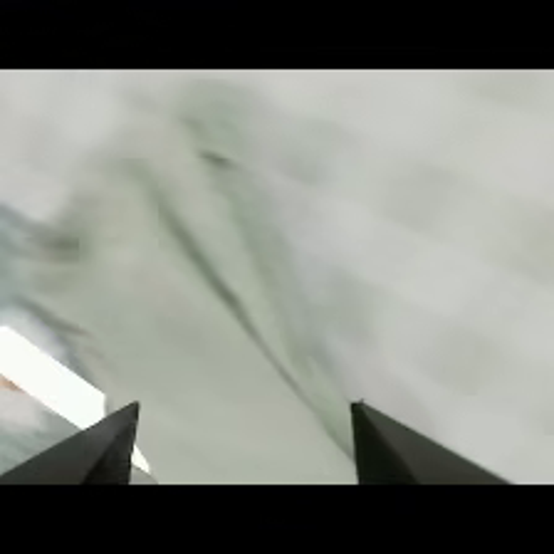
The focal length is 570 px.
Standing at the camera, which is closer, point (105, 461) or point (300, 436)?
point (105, 461)

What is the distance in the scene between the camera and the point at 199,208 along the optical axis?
41.7 cm

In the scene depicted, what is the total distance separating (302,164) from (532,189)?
0.138 metres

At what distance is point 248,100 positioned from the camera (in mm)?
386

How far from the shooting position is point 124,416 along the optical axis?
7.05 inches

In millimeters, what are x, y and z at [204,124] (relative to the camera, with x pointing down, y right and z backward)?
(-131, -26, -406)

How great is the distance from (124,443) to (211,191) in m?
0.267

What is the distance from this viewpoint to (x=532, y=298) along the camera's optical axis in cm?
32.1

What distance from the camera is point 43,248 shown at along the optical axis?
49.4 centimetres

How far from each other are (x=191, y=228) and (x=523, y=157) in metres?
0.222

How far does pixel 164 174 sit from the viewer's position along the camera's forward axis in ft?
1.404

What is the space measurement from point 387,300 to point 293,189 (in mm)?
97

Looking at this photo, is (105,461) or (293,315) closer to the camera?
(105,461)

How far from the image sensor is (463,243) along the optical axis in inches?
13.18

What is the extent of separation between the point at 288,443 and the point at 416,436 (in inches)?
9.96

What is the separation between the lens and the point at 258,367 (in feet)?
1.343

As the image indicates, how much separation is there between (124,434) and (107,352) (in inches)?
12.12

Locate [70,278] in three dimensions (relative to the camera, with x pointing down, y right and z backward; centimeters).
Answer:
(-2.5, -14.5, -48.2)

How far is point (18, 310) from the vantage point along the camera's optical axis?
0.516 m

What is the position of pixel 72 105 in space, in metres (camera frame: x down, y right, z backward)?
(-0.165, -0.137, -0.463)

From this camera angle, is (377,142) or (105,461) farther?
(377,142)
